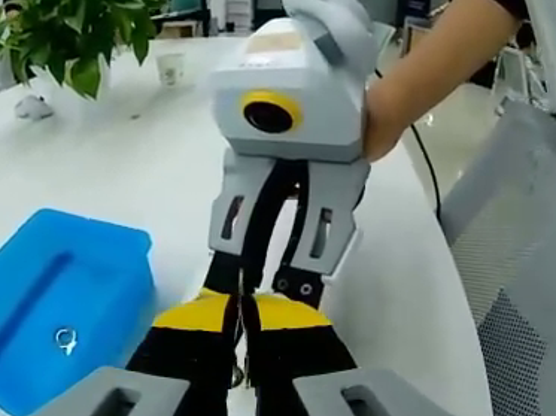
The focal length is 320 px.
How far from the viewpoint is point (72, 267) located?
0.795 ft

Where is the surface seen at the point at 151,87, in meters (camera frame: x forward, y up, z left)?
(0.696, 0.297, 0.315)

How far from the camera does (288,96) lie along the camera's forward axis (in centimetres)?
12.4

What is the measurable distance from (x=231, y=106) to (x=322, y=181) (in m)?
0.063

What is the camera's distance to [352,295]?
25.1 centimetres

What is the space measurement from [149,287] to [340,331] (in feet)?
0.500

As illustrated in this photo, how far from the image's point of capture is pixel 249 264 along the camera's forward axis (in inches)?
6.69

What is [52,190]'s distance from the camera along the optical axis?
333 millimetres

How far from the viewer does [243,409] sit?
171 mm

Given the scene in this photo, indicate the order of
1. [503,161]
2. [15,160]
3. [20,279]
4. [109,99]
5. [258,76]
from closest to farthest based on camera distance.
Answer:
[258,76], [20,279], [503,161], [15,160], [109,99]

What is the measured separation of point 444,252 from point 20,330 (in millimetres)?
391

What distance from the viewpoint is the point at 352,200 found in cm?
16.1

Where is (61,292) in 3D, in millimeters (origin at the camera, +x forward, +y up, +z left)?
(217, -82, 180)

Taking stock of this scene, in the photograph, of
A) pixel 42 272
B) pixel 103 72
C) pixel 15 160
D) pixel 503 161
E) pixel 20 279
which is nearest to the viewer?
pixel 20 279

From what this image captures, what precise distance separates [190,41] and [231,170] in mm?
1528

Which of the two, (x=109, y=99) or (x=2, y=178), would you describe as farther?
(x=109, y=99)

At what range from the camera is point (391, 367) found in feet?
0.644

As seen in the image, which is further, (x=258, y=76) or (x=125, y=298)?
(x=125, y=298)

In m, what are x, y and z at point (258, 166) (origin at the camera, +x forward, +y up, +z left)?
(0.181, 0.024, 0.011)

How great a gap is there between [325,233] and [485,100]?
15.464 feet

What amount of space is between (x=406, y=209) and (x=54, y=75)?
55.9 centimetres

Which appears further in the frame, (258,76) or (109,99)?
(109,99)

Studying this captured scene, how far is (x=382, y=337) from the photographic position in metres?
0.218
